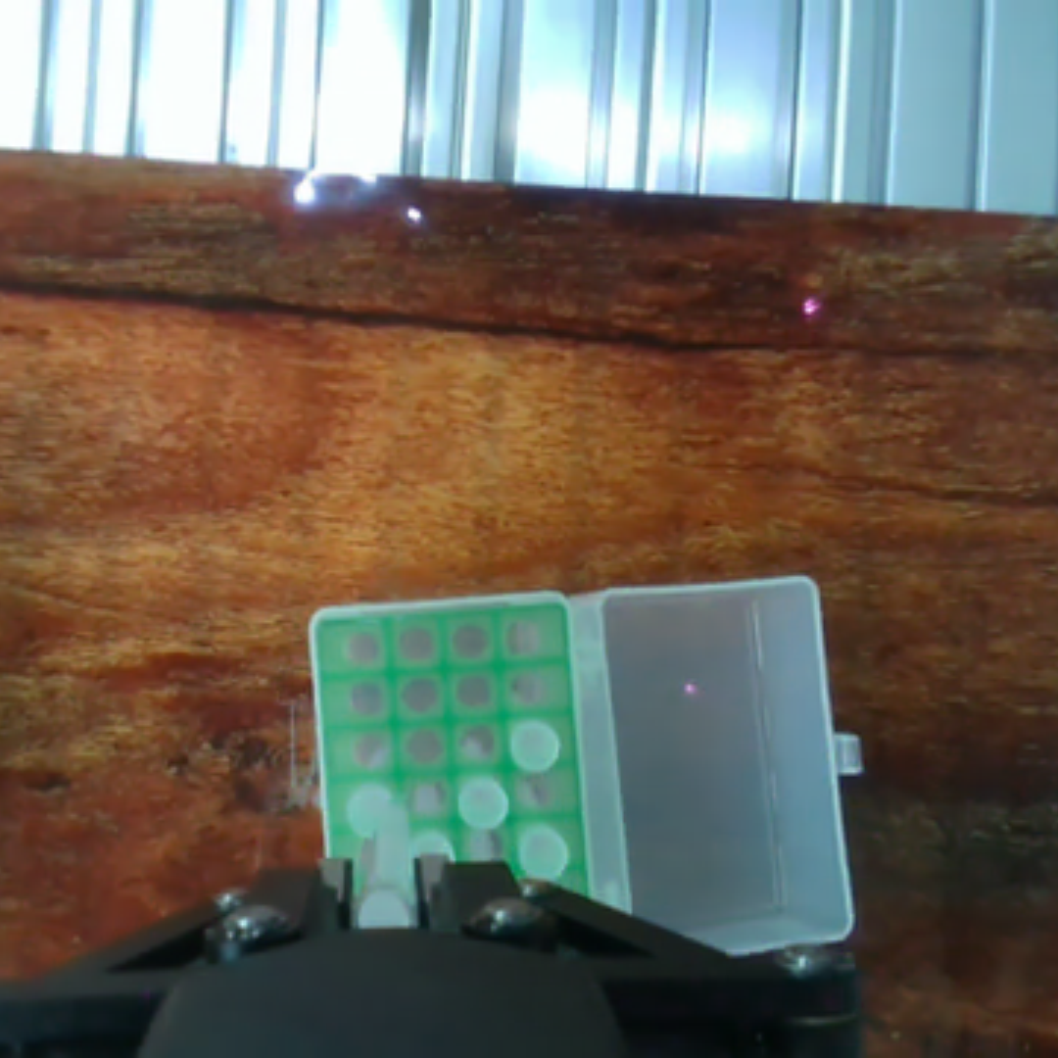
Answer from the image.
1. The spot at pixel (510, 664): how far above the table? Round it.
Roughly 14 cm.
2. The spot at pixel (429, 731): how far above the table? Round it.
Roughly 14 cm.
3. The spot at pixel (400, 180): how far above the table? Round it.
Roughly 0 cm.
